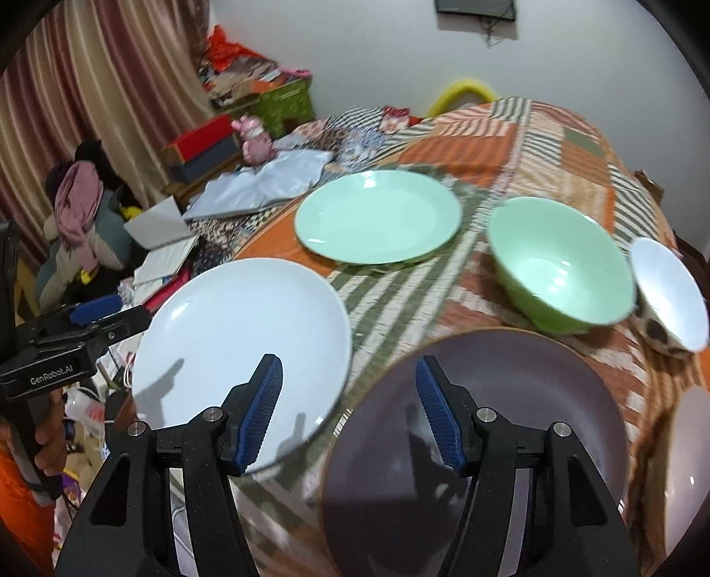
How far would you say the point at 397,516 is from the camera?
0.352 feet

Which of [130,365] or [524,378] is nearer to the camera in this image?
[524,378]

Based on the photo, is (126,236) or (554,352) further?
(126,236)

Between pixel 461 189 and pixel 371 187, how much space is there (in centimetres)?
12.2

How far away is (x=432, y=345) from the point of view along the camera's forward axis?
16.3 cm

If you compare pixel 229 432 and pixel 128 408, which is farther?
pixel 128 408

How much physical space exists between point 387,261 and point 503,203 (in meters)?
0.119

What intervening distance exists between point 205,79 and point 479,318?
2.040m

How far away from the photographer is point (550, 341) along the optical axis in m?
0.140

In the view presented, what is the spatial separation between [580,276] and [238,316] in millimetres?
320

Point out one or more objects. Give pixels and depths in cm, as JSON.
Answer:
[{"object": "patchwork cloth", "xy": [555, 142], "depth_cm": 36.4}, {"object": "brown-rimmed grey plate", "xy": [530, 383], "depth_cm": 13.8}]

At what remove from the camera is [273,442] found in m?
0.150

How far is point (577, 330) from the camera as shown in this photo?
13.8 centimetres

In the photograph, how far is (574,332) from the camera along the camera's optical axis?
0.145 meters

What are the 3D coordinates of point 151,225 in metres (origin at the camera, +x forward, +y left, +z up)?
(0.568, 0.513, 0.181)

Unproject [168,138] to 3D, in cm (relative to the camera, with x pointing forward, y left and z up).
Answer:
(115.0, 103.5, 90.7)

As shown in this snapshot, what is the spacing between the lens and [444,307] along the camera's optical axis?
0.198 meters

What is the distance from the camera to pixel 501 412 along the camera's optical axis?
0.442 feet
